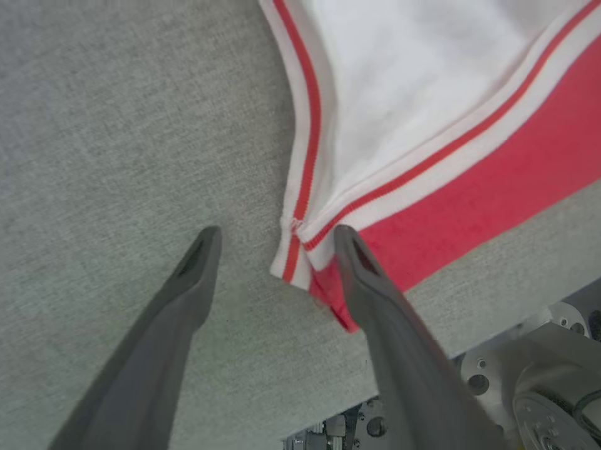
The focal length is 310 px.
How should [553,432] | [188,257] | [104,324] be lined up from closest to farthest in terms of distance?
[188,257]
[104,324]
[553,432]

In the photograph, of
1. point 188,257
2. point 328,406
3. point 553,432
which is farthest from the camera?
point 553,432

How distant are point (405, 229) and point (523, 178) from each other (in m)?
0.06

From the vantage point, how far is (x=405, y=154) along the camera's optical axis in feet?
0.38

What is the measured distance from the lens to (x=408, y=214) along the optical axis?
0.396 feet

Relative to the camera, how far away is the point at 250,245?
0.12m

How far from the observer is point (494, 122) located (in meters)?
0.12

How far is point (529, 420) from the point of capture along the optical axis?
36.4cm

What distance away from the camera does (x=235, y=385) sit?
130 millimetres

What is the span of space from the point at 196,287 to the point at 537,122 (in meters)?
0.14

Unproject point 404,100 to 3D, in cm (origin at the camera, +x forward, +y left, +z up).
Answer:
(10.9, -3.6, 4.4)

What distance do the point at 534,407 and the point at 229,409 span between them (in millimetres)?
370

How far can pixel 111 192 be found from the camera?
100 millimetres

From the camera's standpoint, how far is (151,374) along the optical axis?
0.194ft

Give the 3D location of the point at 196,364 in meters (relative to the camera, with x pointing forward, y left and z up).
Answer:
(0.122, 0.042, -0.057)

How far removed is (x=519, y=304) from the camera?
0.15 metres

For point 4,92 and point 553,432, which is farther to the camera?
point 553,432

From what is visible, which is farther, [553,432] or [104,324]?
[553,432]

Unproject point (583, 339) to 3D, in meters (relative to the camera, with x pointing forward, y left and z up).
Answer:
(0.362, -0.313, -0.128)

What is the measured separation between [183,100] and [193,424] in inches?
5.26

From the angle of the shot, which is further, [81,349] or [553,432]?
[553,432]

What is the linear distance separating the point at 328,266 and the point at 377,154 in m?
0.04

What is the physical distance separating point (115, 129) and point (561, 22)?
0.17m
